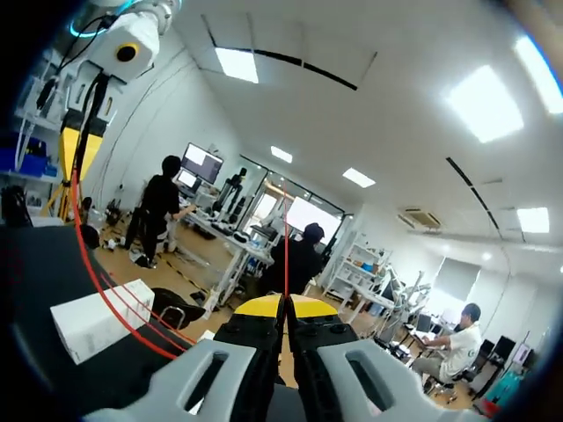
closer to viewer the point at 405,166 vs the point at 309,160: the point at 405,166
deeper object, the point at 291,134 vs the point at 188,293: the point at 291,134
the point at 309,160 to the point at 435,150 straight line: 2.95 m
